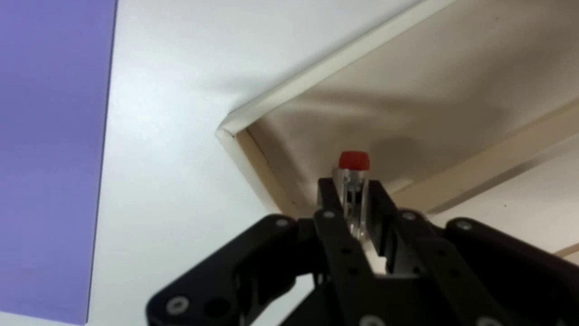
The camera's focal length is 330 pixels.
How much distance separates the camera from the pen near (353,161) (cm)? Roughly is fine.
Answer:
16 cm
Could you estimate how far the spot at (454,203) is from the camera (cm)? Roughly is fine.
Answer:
18 cm
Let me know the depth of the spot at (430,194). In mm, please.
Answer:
186 mm
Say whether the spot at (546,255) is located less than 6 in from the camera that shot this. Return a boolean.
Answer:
True
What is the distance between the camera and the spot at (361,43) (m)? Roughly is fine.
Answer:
0.15 m
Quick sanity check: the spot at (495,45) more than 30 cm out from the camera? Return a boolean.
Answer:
False
